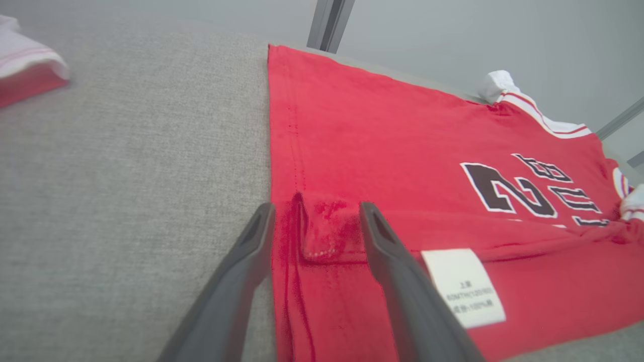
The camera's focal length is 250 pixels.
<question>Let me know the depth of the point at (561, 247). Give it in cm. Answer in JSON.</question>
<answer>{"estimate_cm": 15.1}</answer>
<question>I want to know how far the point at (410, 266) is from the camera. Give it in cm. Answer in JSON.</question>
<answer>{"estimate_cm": 7.4}</answer>
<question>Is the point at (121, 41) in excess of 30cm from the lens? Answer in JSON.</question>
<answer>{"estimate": false}</answer>
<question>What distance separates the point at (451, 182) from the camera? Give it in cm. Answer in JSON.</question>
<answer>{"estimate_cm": 16.8}</answer>
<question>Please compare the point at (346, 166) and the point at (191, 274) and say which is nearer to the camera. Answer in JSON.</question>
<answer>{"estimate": "point at (191, 274)"}</answer>
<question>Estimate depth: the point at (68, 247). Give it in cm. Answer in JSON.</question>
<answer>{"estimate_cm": 8.3}</answer>
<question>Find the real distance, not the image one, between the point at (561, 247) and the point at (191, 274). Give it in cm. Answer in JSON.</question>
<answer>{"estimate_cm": 21.0}</answer>
